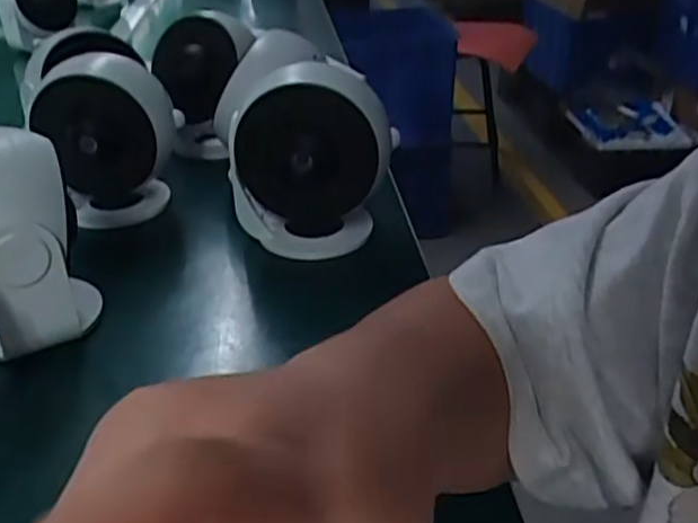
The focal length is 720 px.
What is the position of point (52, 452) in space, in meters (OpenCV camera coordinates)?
(-0.173, 0.112, 0.412)

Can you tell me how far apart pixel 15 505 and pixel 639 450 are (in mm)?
336

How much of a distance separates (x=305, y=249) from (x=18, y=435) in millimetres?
243

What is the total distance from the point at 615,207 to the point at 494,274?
0.054 metres

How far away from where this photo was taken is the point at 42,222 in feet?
1.321

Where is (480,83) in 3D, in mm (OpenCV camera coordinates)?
(392, -530, 2186)

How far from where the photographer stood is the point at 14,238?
0.397 meters

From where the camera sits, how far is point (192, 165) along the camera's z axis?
2.330ft

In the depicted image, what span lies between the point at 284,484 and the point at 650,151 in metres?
2.167

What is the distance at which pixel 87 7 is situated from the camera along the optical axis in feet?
5.223

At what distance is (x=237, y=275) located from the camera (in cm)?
53.8

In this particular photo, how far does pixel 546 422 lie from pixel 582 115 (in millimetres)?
2197

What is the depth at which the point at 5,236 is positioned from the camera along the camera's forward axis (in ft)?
1.295

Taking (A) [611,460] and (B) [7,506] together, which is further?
(B) [7,506]

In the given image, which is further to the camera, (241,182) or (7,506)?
(241,182)

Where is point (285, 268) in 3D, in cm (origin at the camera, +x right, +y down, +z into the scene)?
(-4.9, 0.6, 55.3)

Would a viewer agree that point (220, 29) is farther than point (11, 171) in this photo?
Yes

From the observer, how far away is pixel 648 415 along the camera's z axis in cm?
26.5

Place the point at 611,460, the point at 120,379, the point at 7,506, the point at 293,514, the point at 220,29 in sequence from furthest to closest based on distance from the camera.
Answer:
1. the point at 220,29
2. the point at 120,379
3. the point at 7,506
4. the point at 611,460
5. the point at 293,514

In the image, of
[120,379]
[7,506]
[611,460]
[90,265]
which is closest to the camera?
[611,460]

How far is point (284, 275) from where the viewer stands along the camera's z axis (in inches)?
21.68

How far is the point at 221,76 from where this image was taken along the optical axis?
2.415 feet

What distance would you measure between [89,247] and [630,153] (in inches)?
73.61
